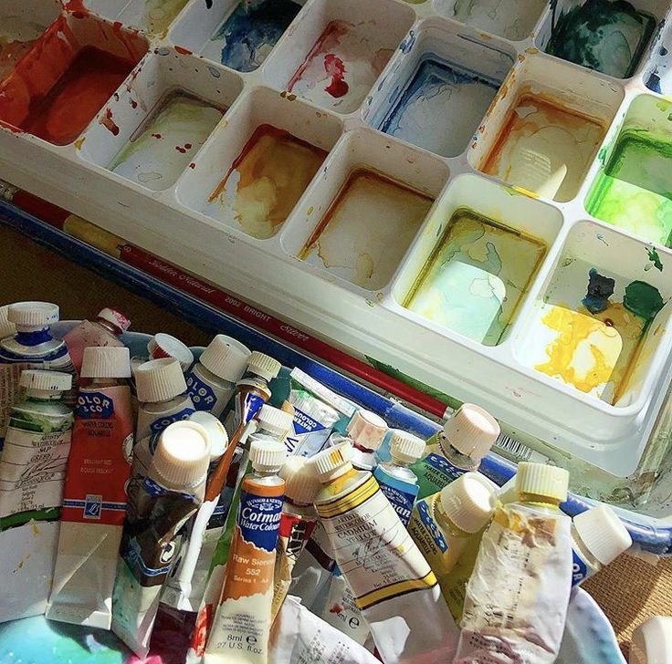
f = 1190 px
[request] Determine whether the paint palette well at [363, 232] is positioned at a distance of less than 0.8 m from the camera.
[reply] yes
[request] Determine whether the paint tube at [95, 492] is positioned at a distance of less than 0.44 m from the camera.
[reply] yes
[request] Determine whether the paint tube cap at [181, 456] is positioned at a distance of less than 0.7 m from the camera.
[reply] yes
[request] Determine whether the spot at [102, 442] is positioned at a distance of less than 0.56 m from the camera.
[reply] yes
